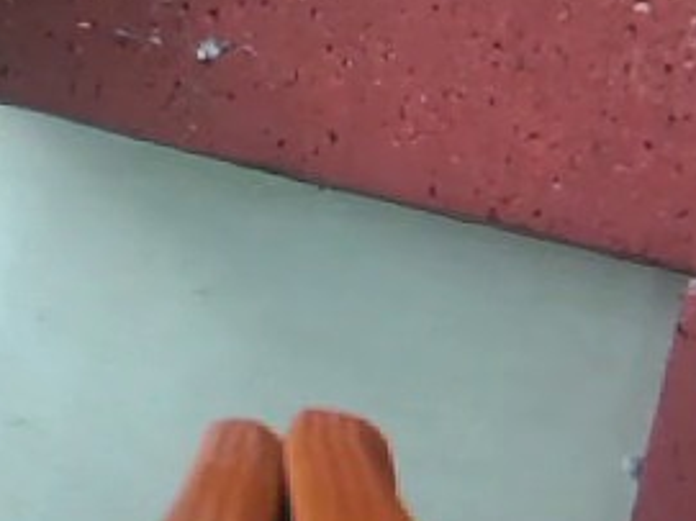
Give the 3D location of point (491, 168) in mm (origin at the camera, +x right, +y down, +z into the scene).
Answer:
(26, -17, 231)

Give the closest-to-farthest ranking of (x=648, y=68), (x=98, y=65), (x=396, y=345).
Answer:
(x=648, y=68), (x=98, y=65), (x=396, y=345)

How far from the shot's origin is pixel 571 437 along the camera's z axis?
0.271 m

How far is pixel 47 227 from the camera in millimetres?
317

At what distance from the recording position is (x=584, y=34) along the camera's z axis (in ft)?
0.744

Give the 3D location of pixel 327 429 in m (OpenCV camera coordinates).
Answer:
(-0.002, 0.015, 0.115)

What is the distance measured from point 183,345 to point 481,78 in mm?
109

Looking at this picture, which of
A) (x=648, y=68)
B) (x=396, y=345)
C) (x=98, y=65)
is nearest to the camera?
(x=648, y=68)

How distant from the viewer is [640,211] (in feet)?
0.731

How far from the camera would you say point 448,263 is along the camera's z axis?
11.10 inches

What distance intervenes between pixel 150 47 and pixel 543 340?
103mm

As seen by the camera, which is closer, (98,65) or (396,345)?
(98,65)

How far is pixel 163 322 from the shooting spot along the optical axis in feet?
0.998

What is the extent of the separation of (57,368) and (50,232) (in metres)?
0.034

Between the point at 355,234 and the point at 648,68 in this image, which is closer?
the point at 648,68

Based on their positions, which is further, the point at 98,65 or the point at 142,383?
the point at 142,383

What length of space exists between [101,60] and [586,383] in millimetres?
122

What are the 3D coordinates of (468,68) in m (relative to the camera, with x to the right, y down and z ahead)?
(0.022, -0.036, 0.234)

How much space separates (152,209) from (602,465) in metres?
0.120

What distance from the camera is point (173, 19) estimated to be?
0.834ft

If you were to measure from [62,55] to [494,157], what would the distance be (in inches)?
3.77

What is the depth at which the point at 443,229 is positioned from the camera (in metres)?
0.283

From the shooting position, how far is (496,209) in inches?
9.06
